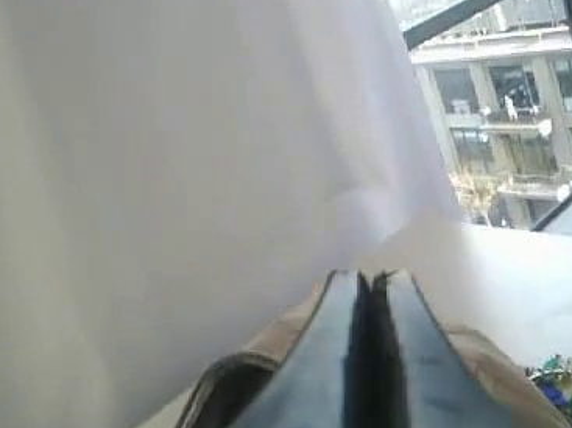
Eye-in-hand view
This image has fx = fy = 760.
[request] What's the range from the camera to point <233, 411>?
[reply] 25.3 inches
[request] How far is point <410, 73> to point <237, 139>?
[reply] 12.5 inches
[request] Give me the depth of point <354, 226>.
[reply] 46.8 inches
[request] Find the distance between point <410, 73> and the camera.
[reply] 46.4 inches
